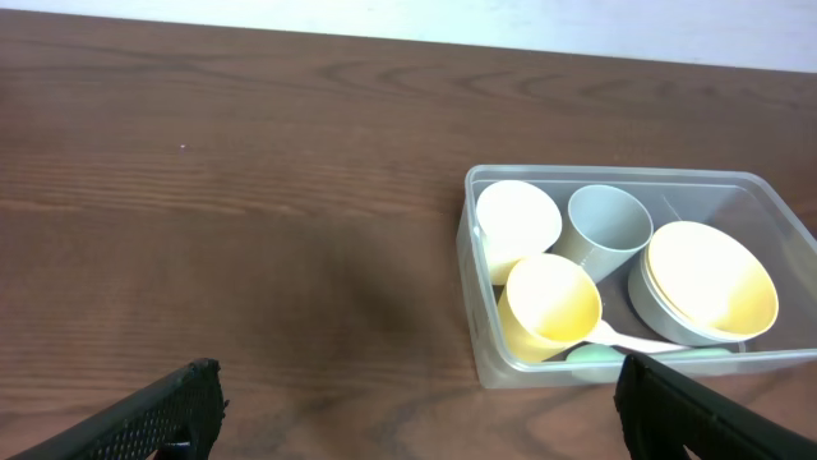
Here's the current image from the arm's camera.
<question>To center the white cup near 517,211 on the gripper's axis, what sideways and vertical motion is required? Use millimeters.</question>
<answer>It's 95mm right and 76mm down.</answer>
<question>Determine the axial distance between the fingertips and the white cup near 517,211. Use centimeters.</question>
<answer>Looks like 27.2cm.</answer>
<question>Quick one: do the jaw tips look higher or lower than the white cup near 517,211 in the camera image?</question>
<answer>The jaw tips are lower in the camera image.</answer>
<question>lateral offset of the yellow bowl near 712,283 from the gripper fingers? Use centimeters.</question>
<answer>It's 29.6cm right.</answer>
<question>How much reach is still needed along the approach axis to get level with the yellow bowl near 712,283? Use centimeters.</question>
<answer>Close to 27.0cm.</answer>
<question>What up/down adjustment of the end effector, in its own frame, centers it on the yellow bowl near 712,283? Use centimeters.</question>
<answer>You'd move 15.1cm down.</answer>
